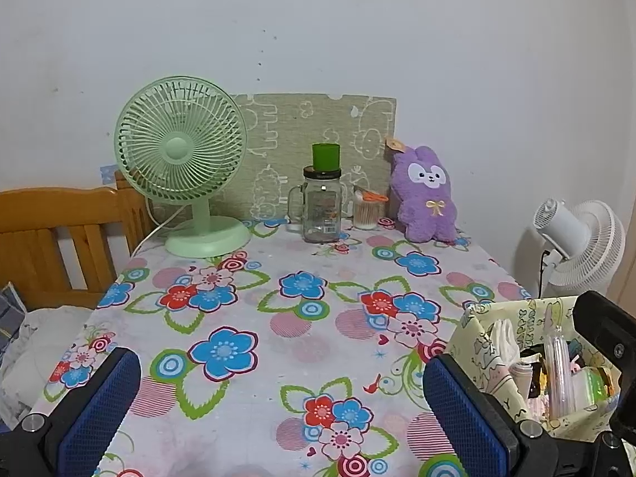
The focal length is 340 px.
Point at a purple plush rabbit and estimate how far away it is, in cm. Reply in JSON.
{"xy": [419, 179], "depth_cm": 65.0}
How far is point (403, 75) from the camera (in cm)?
64.3
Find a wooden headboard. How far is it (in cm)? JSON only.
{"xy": [9, 234], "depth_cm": 73.0}
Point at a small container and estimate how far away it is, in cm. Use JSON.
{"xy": [318, 209], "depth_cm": 63.0}
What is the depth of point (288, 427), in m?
0.29
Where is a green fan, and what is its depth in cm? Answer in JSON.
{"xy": [179, 130], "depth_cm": 47.4}
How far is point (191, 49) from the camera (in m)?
0.61
